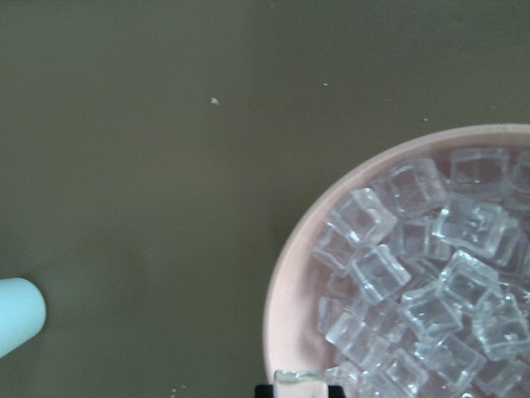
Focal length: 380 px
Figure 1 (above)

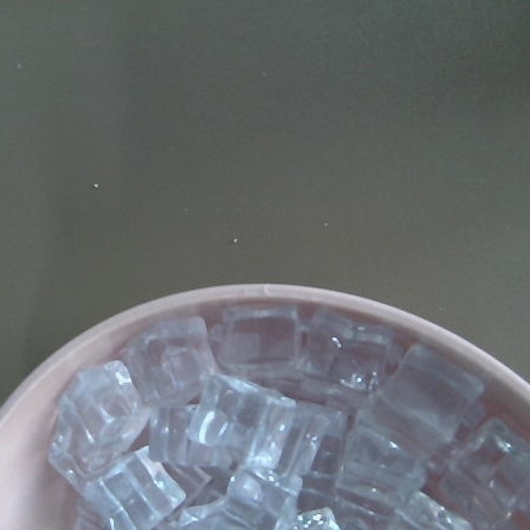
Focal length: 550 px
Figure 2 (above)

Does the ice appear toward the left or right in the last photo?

left

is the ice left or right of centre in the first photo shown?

right

